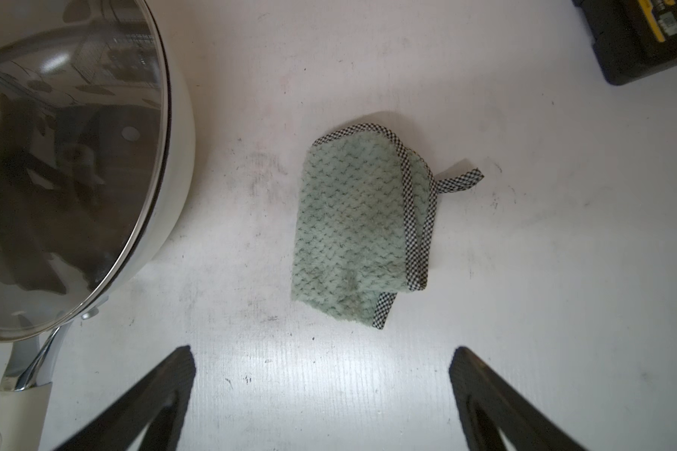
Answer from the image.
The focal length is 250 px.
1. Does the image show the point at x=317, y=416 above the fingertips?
No
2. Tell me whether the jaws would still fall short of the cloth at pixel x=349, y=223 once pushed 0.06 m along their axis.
Yes
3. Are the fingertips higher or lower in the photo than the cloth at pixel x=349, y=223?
Lower
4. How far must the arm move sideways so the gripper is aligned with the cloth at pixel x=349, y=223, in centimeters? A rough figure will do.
2 cm right
